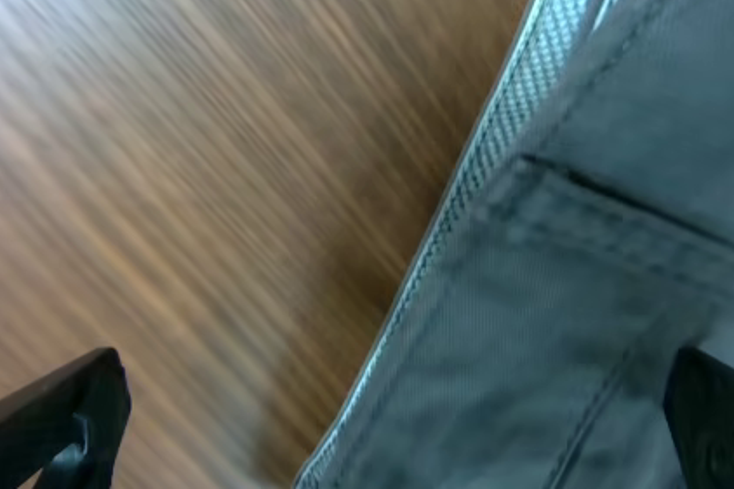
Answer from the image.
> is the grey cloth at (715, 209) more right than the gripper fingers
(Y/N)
Y
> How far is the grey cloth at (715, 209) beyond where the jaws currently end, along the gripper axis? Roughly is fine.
~3 centimetres
